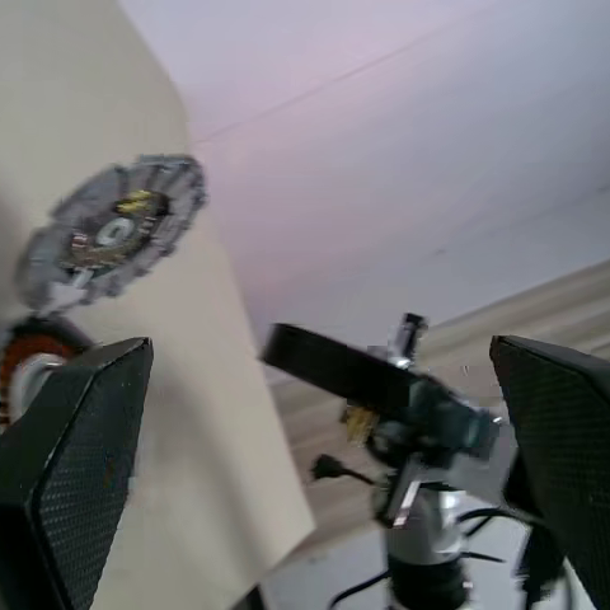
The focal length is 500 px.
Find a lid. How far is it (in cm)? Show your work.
Pixel: (122, 221)
Opposite edges: (24, 300), (196, 163)
Span in pixels = √((196 − 24)² + (300 − 163)²) = 220 px
True span ≈ 8.6 cm
Depth = focal length × true span / span in pixels = 500 × 8.6 / 220 = 19.5 cm
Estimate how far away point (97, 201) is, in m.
0.179
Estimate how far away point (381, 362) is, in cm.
22.8
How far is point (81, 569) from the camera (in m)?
0.069
